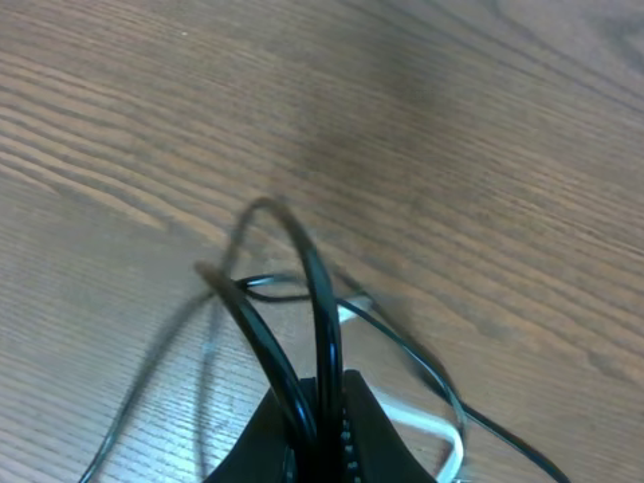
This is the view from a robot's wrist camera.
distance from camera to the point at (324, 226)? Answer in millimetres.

Its depth is about 299 millimetres.

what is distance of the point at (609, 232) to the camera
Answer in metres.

0.31 metres from the camera.

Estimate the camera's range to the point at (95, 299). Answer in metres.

Around 0.28 metres.

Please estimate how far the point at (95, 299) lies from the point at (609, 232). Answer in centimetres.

Around 36 centimetres.

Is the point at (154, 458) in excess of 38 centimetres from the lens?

No

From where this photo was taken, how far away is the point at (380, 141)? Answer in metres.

Close to 0.31 metres.

